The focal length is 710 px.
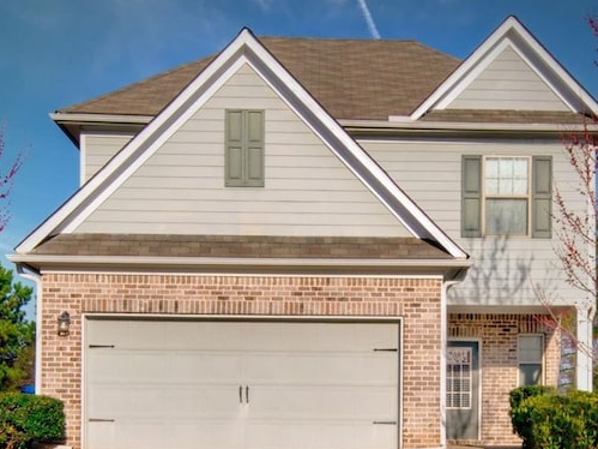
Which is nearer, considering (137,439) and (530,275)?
(137,439)

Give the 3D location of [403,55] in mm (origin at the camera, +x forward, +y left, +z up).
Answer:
(17766, -2608, 4214)

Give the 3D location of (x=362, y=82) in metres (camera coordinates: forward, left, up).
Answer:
(16.17, -1.45, 3.24)

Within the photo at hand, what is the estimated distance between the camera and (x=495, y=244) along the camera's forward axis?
13671mm

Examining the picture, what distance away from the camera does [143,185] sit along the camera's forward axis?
11.5 metres

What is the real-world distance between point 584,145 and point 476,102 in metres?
3.34

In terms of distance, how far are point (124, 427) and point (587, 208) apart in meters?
9.27

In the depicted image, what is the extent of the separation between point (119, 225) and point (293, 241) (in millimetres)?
2816

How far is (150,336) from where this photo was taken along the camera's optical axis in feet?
37.0

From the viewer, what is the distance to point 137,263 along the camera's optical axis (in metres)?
10.9

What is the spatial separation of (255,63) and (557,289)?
707 cm

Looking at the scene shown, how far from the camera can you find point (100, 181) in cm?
1137

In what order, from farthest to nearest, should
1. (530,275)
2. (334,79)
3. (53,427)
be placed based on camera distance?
1. (334,79)
2. (530,275)
3. (53,427)

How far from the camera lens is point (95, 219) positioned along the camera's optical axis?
11407 mm

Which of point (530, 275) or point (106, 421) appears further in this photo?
point (530, 275)

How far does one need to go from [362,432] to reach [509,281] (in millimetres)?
4433

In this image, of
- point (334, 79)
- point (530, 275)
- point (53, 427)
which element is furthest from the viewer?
point (334, 79)

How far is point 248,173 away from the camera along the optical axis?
1161 cm

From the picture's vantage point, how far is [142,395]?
36.5 feet

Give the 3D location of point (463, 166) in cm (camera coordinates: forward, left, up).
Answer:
(1389, -321, 114)

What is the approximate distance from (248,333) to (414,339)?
2614 millimetres

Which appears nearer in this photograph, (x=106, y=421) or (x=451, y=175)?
(x=106, y=421)

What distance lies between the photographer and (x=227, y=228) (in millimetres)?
11553
